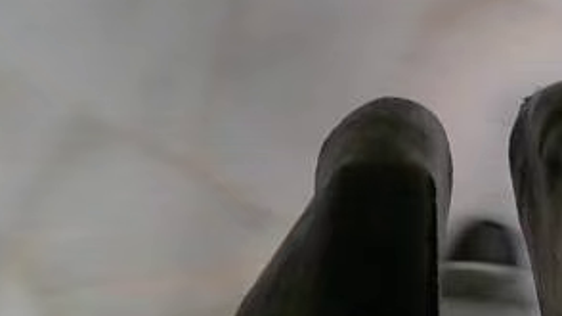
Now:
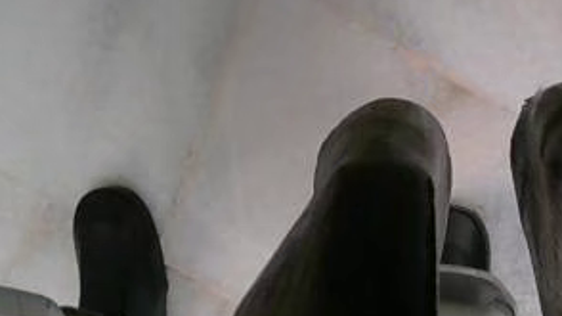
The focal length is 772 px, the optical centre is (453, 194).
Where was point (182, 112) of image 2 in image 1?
[211, 18]
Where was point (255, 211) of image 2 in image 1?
[286, 116]
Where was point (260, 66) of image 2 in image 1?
out of view
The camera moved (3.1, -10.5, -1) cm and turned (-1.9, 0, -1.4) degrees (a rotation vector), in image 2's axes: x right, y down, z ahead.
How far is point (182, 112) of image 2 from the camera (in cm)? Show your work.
Same point in image 1: (211, 18)
Lens distortion: small
Without the rotation = (211, 18) rotated by (1.9, 0, 1.4) degrees = (214, -15)
Shift in y = -15 - 112 = -127 px
Pixels from centre = -15 - 194 = -209 px
Depth = (focal length * move down - pixels from centre * move ahead) / shift = (772 * (-10.5) - (-209) * (-1)) / (-127) = (-8106 - 209) / (-127) = -8315 / (-127) = 65.5 cm
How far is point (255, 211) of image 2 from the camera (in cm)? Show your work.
Same point in image 1: (286, 116)
Lens distortion: small
Without the rotation = (286, 116) rotated by (1.9, 0, 1.4) degrees = (288, 86)
Shift in y = 86 - 211 = -125 px
Pixels from centre = 86 - 194 = -108 px
Depth = (focal length * move down - pixels from centre * move ahead) / shift = (772 * (-10.5) - (-108) * (-1)) / (-125) = (-8106 - 108) / (-125) = -8214 / (-125) = 65.7 cm
